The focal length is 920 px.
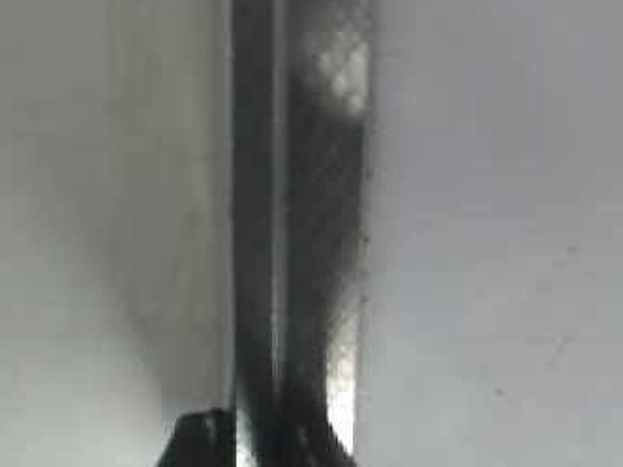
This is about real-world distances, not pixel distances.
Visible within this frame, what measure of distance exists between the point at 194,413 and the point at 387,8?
0.176ft

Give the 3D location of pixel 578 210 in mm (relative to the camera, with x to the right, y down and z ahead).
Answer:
(33, -3, 119)

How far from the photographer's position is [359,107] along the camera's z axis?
0.345 feet

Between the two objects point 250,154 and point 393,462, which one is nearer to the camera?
point 250,154

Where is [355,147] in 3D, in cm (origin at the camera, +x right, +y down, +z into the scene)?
(0.5, -1.0, 10.7)

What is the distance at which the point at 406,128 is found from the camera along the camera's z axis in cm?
10.8

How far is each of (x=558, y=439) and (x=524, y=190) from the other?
0.04m

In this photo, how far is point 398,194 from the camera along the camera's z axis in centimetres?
11.1

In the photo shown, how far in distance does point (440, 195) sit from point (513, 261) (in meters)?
0.01

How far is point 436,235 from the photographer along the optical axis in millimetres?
114

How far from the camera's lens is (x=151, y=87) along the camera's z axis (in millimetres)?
106

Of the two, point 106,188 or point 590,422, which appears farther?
point 590,422

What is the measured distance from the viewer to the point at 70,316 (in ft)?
0.39

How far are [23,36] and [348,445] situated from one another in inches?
2.66

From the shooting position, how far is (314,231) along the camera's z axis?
0.11m

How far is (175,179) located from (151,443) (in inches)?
1.56

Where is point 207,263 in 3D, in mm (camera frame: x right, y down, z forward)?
(-13, 4, 113)

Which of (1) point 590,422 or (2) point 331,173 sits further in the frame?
(1) point 590,422

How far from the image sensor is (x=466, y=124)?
0.11m

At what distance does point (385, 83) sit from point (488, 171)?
0.02 meters

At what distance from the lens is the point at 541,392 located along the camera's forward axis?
0.13 metres
